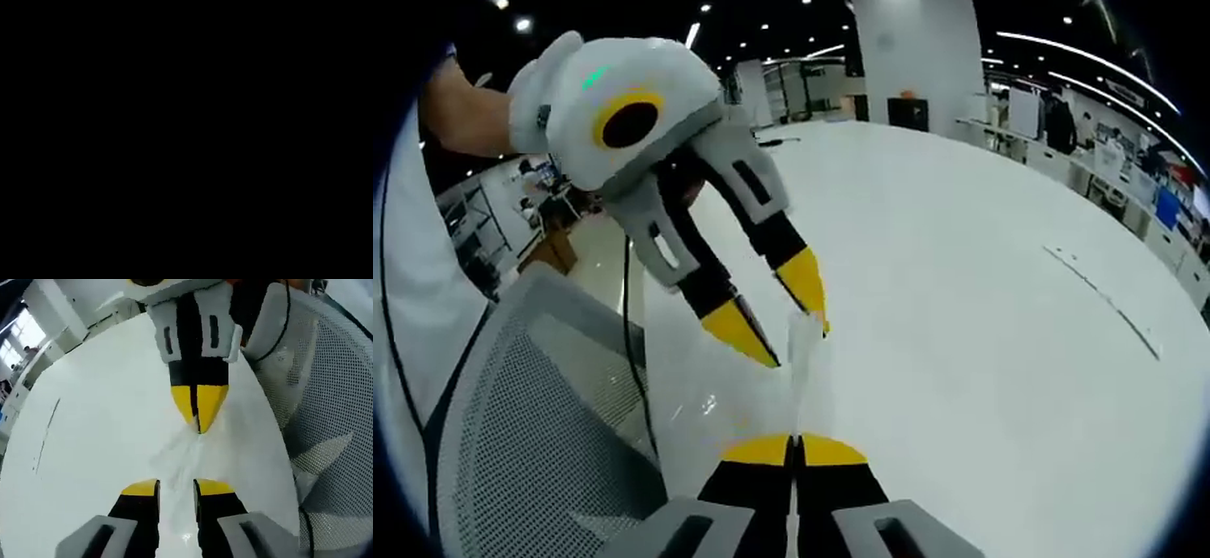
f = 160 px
How far off is the point at (x=135, y=445) from the point at (x=110, y=433) in centimeters?
=> 6.9cm
From the camera's viewpoint, is the point at (x=145, y=352) closer in than the point at (x=110, y=433)?
=> No
Which is at less depth: the point at (x=135, y=445) or the point at (x=133, y=340)?
=> The point at (x=135, y=445)
i need the depth for the point at (x=170, y=461)
[centimeters]
=> 21.8cm
Tell me the distance between the camera and the point at (x=275, y=436). [centimeters]
=> 19.7cm
Along the viewing direction, how far away is the point at (x=86, y=484) in centimeters?
=> 22.2cm
For the log: distance between the point at (x=86, y=484) and the point at (x=275, y=436) in centimeters?
=> 32.6cm
